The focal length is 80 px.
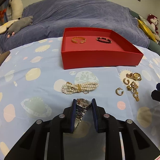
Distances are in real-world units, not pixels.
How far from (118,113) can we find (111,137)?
0.086m

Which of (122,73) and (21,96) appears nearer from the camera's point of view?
(21,96)

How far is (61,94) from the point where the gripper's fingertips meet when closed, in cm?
4.6

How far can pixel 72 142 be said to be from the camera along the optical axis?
0.085m

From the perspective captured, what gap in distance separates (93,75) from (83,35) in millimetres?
259

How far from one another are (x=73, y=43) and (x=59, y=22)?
60.6 cm

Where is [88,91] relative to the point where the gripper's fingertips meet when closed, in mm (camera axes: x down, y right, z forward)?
(-17, 8, 16)

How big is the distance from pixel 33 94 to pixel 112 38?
0.406 metres

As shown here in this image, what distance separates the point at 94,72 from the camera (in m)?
0.176

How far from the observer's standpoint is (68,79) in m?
0.160

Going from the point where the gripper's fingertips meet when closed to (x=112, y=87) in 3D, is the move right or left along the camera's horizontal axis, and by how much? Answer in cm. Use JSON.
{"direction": "right", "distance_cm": 6.1}

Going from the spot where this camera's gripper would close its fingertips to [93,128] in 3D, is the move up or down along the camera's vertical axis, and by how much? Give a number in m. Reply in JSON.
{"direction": "down", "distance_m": 0.037}

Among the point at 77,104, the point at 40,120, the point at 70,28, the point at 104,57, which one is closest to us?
the point at 40,120

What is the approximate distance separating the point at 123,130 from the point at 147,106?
129 millimetres

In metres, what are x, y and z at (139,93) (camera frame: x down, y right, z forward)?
(0.033, 0.144, 0.142)

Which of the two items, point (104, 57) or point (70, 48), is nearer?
point (104, 57)

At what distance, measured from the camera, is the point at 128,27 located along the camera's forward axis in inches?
29.08

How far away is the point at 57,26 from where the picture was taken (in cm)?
59.7

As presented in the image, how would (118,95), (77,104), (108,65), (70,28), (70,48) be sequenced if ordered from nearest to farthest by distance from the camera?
(77,104) < (118,95) < (108,65) < (70,48) < (70,28)

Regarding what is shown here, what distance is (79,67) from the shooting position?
0.181 metres

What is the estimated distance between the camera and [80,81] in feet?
0.522

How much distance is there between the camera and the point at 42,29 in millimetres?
584

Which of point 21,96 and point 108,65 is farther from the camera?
point 108,65

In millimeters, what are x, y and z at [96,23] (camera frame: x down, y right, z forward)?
(-599, 166, 634)

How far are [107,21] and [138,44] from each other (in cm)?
52.4

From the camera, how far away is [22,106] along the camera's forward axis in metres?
0.115

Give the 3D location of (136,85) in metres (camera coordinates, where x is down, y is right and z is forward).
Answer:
(0.013, 0.145, 0.157)
